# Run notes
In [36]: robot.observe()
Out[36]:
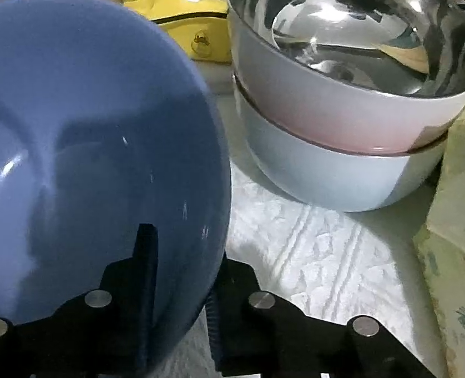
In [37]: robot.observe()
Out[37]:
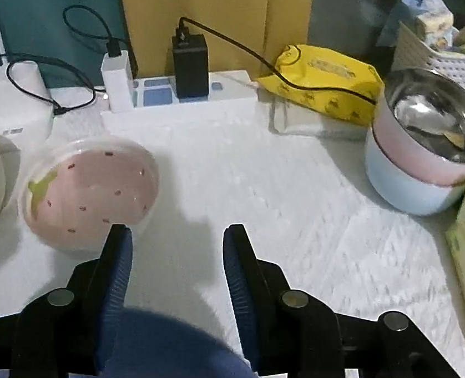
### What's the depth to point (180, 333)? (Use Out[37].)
Roughly 170 mm from the viewpoint.

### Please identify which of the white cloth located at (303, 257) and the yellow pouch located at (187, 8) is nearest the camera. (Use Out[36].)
The white cloth is the nearer one.

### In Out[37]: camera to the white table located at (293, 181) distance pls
I'd estimate 344 mm.

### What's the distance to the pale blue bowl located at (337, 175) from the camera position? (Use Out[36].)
Maybe 131 mm.

